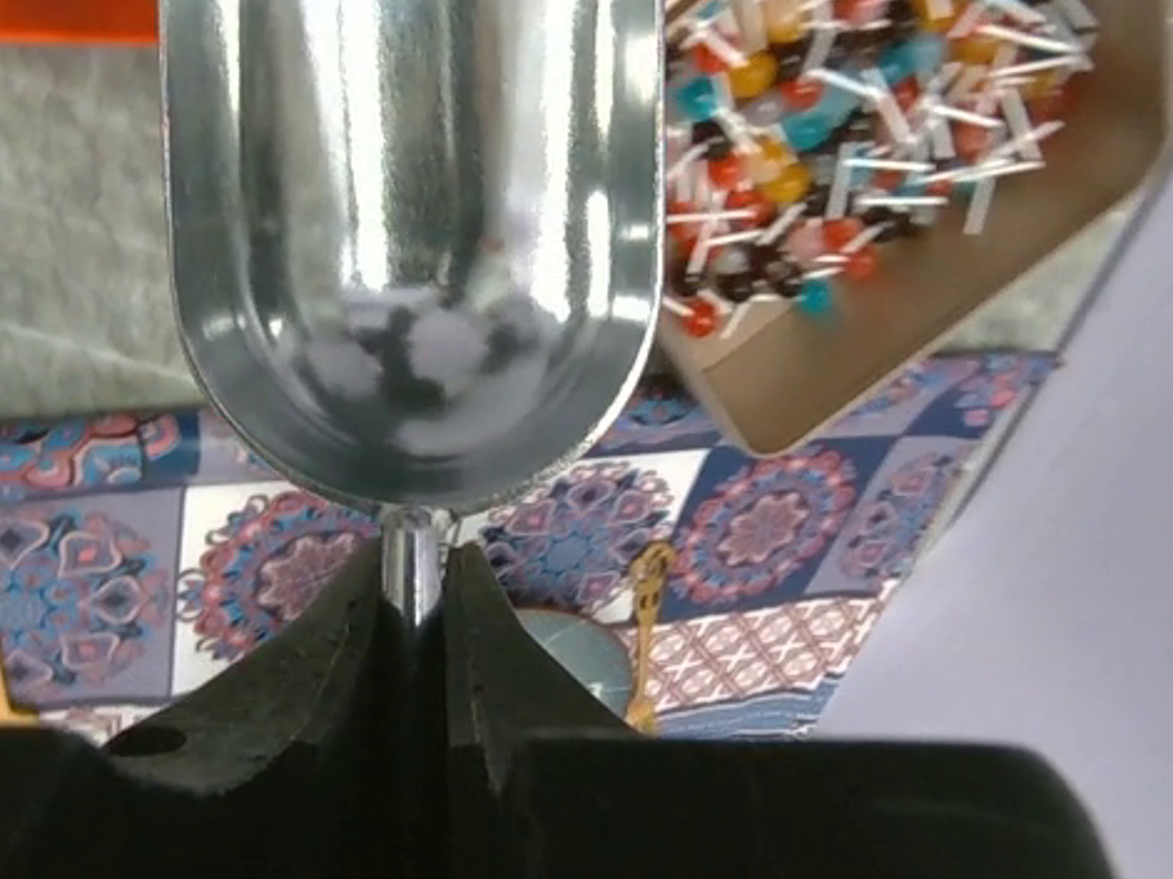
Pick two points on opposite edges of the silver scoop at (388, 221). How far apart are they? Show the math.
True span ≈ 5.7 cm
Endpoints: (170, 221), (661, 221)
Span in pixels = 661 - 170 = 491 px
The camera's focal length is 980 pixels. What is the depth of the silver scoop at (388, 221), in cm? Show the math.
Distance from the camera = focal length × true span / span in pixels = 980 × 5.7 / 491 = 11.4 cm
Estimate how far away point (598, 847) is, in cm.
3.1
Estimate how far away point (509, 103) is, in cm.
11.1
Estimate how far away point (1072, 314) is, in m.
0.484
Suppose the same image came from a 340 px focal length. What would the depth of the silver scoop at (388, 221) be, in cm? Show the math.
Distance from the camera = focal length × true span / span in pixels = 340 × 5.7 / 491 = 3.9 cm
